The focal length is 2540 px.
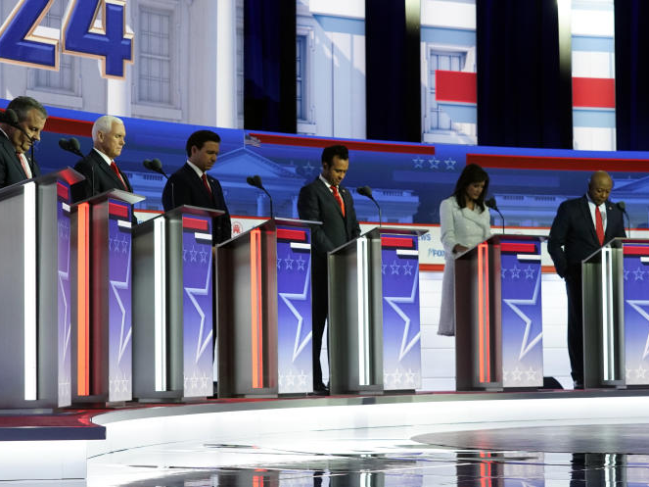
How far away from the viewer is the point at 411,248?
11955mm

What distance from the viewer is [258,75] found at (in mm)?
16536

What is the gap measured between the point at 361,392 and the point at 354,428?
0.41m

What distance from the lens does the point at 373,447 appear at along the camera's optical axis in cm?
906

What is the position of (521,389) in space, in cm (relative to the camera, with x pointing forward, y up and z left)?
(1249, -72, -97)

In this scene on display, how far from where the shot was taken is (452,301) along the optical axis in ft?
42.2

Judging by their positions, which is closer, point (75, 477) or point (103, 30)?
point (75, 477)

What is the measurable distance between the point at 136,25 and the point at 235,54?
1.22 metres

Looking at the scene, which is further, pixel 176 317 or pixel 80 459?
pixel 176 317

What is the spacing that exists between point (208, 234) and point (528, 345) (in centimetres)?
305

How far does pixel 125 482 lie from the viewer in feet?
21.4

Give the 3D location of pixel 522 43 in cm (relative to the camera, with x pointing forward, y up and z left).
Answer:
(1888, 149, -147)

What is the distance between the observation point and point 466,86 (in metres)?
18.7

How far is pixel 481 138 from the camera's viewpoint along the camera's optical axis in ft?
60.9

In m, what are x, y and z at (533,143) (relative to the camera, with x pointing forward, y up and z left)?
(18.73, 0.74, -1.54)

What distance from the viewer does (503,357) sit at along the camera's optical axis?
12454mm

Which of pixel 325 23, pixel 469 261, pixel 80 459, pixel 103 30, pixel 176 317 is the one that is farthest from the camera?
pixel 325 23

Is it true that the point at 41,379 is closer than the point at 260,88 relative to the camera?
Yes

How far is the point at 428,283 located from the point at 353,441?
765 centimetres

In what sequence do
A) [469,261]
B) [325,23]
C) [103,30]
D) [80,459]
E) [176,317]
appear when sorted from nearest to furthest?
[80,459] → [176,317] → [469,261] → [103,30] → [325,23]

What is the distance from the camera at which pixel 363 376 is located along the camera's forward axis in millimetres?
11468

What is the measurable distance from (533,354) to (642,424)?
1.03m

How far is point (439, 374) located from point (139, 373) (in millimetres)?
8074
